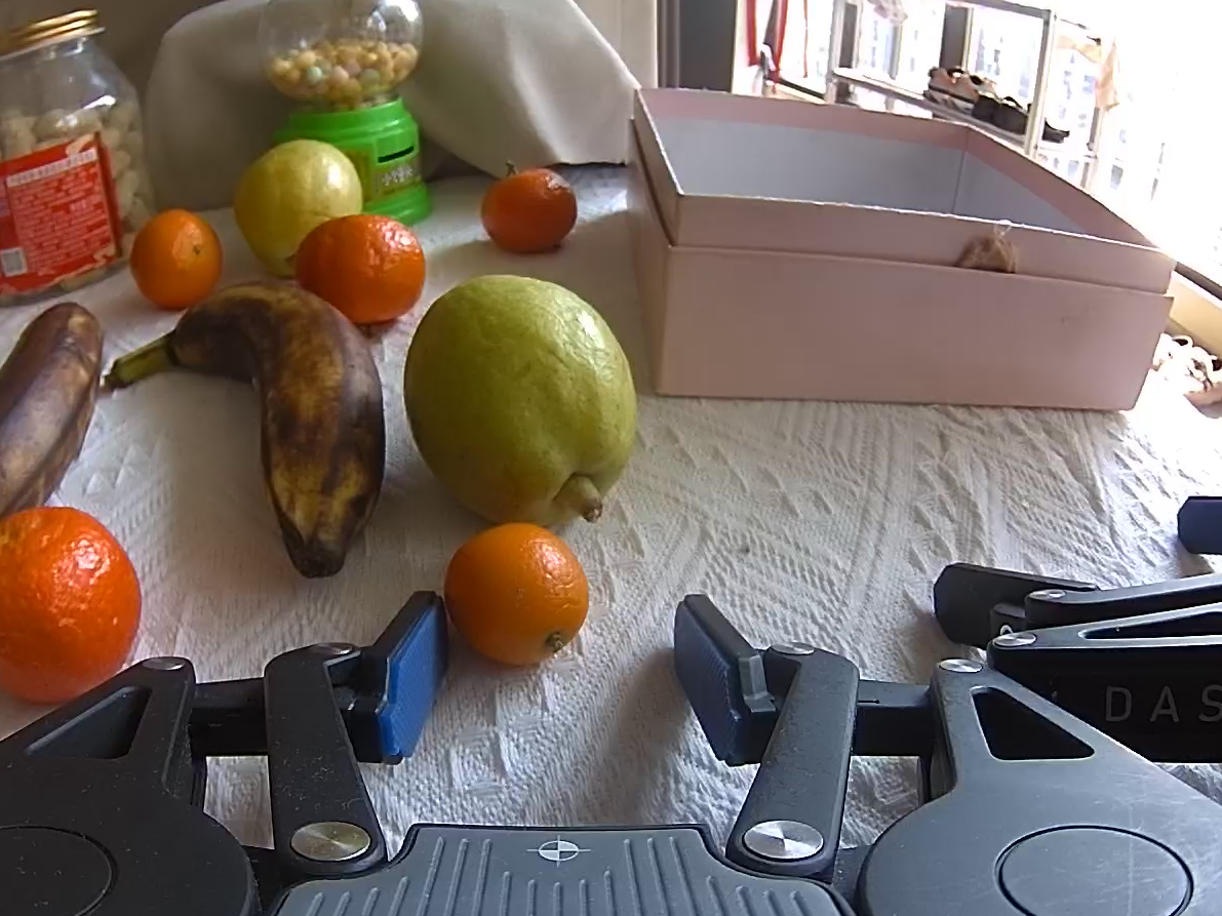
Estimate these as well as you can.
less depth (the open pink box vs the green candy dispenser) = The open pink box
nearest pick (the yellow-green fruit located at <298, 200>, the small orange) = The small orange
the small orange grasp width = 3 cm
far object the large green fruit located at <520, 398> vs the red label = The red label
